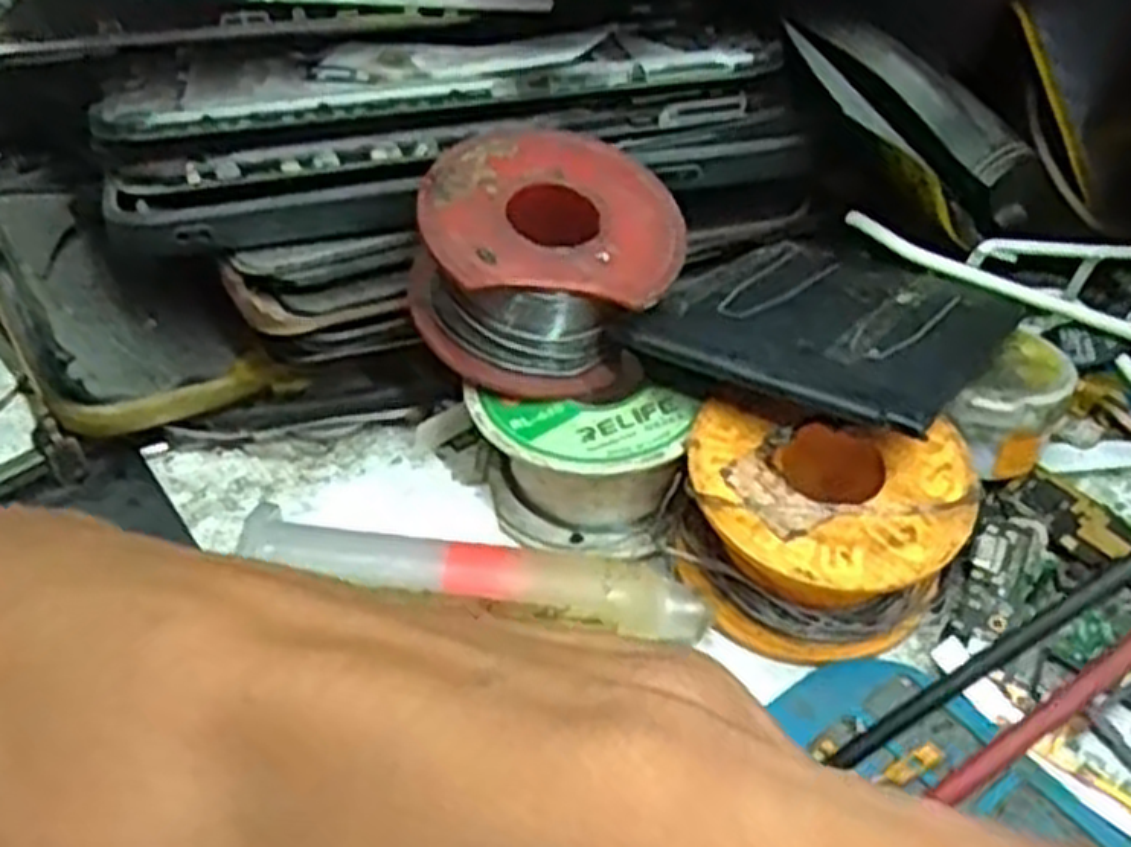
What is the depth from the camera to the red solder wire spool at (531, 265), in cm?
23.7
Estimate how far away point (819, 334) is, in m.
0.24
